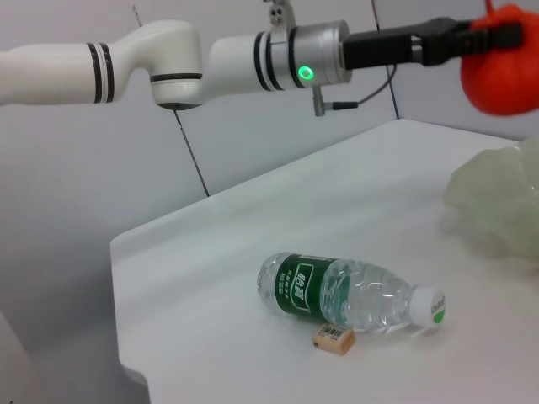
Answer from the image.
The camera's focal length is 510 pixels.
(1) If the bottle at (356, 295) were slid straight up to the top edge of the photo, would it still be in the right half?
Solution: Yes
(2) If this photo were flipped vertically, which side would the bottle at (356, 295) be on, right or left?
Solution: Right
